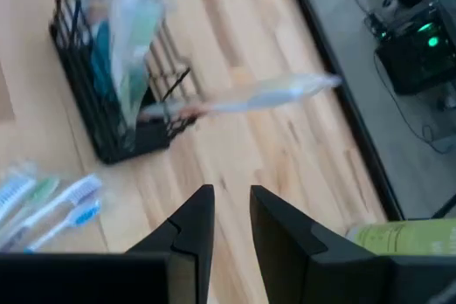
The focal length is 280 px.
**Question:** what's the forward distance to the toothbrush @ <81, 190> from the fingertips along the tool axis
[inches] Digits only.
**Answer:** 5.0

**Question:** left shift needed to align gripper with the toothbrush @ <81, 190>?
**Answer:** yes

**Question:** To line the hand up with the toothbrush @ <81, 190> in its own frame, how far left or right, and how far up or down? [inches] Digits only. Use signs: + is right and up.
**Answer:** -4.8, -2.7

